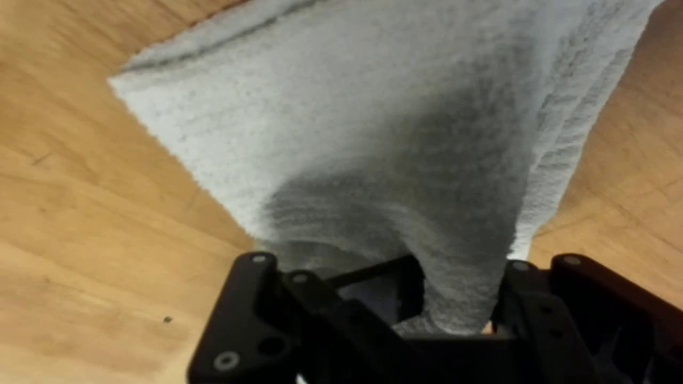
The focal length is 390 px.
**Question:** Calculate the distance from the white cloth at (320, 122) to pixel (120, 361).
(A) 22.0 cm (B) 10.4 cm
**Answer:** A

**Question:** Okay, pixel (595, 152) versus the white cloth at (320, 122): which one's closer to the camera?
(A) pixel (595, 152) (B) the white cloth at (320, 122)
**Answer:** B

**Question:** Can you tell how far pixel (325, 163) is from the camera?
(A) 14.3 cm (B) 27.1 cm
**Answer:** A

**Question:** From the camera's point of view, how much farther is pixel (120, 361) than pixel (246, 158)?
(A) 4.9 cm (B) 10.4 cm
**Answer:** B

**Question:** So how far away from us is pixel (625, 236) in this picture?
(A) 41.9 cm (B) 19.2 cm
**Answer:** B

**Question:** Could you work out the distance between pixel (625, 236) and pixel (595, 152)?
(A) 3.4 cm (B) 1.9 cm (C) 6.2 cm
**Answer:** C

**Question:** How far off is pixel (650, 56) from whoever took this picture?
(A) 28.3 cm (B) 13.5 cm
**Answer:** B

